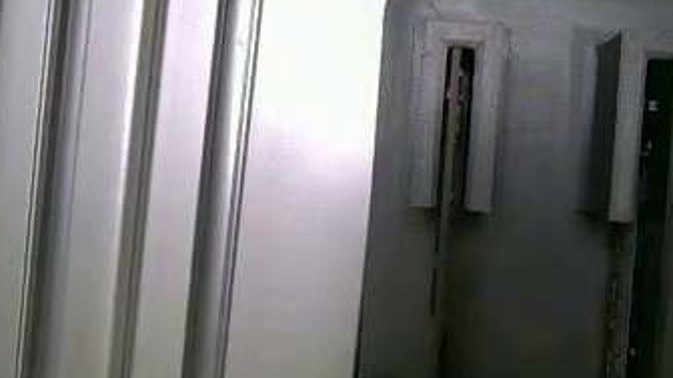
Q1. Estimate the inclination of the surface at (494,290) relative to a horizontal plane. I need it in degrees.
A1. approximately 1°

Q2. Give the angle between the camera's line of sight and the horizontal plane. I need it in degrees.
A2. approximately 83°

